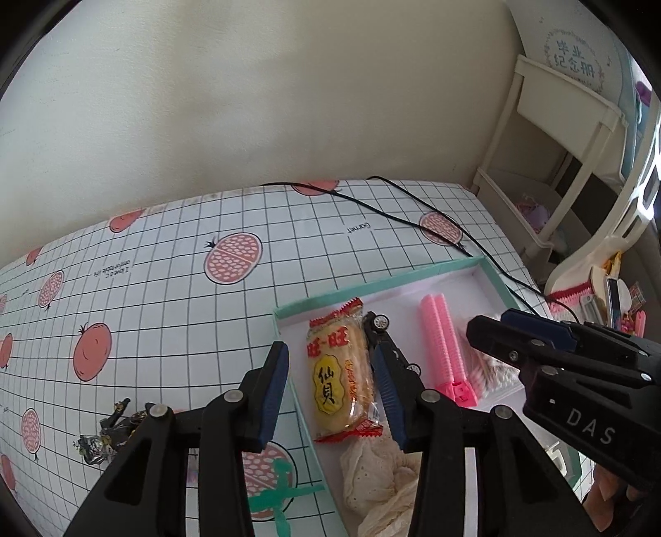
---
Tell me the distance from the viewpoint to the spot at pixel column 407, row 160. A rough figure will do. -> 0.41 m
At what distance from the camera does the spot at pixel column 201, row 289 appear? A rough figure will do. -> 0.23 m
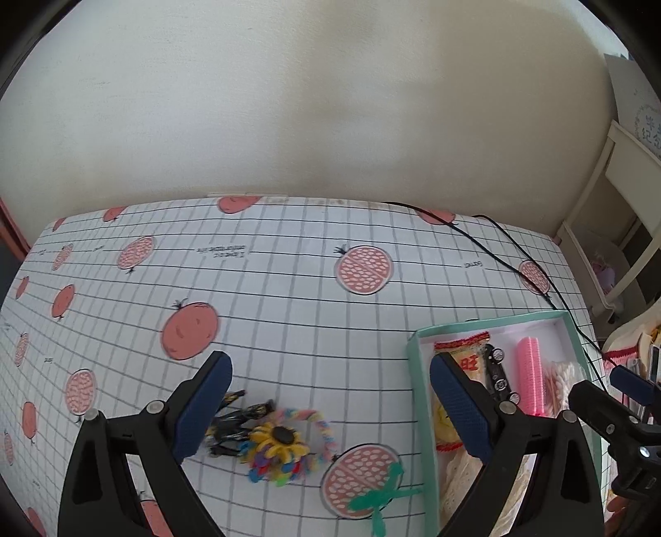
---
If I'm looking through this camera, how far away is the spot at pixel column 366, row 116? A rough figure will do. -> 0.31 m
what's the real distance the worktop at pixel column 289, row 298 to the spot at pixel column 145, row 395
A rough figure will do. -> 0.18 m
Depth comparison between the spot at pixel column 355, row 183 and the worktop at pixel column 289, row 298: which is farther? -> the spot at pixel column 355, row 183
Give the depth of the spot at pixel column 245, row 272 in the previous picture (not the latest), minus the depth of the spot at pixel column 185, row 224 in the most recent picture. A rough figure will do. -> -0.08 m
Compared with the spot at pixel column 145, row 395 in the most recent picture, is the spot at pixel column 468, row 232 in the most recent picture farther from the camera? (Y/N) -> Y
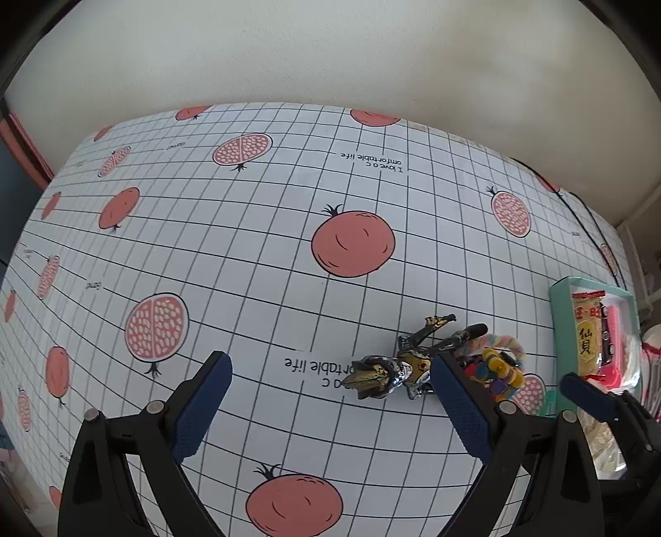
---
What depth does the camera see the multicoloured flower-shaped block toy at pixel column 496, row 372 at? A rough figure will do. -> 0.13 m
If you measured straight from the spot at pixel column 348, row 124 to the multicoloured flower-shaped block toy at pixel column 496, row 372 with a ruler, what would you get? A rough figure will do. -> 0.30 m
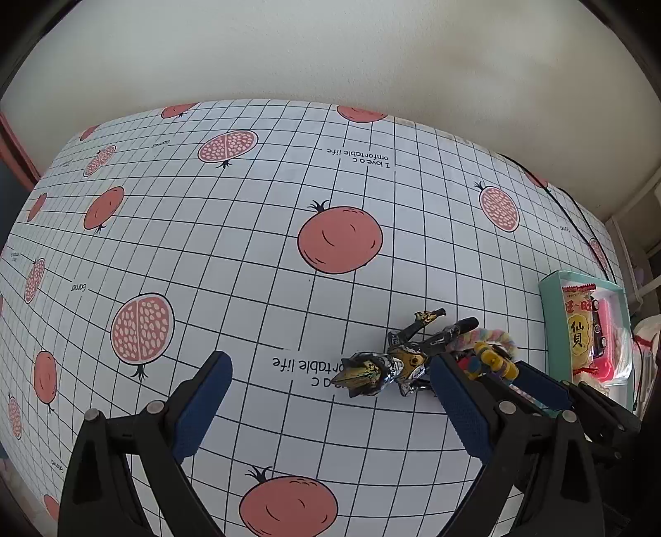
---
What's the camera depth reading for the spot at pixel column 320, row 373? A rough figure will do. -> 0.16 m
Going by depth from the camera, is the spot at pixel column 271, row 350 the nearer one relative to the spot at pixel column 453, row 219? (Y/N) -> Y
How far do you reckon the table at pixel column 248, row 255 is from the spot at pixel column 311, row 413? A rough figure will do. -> 0.13 m
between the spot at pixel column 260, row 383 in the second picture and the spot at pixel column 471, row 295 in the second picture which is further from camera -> the spot at pixel column 471, row 295 in the second picture
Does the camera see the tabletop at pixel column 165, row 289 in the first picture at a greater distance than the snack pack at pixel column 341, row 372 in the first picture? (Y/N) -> Y
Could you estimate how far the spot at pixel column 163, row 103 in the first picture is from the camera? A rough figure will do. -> 0.23 m
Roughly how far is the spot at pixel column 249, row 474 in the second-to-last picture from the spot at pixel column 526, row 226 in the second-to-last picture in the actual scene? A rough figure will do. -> 0.36 m
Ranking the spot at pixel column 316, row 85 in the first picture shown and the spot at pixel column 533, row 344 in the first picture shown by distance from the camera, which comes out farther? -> the spot at pixel column 316, row 85 in the first picture shown
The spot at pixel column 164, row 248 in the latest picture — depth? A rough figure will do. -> 0.19 m
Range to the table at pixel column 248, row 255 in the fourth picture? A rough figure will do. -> 0.19 m
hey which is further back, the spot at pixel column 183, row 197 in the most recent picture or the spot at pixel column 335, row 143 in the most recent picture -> the spot at pixel column 335, row 143 in the most recent picture
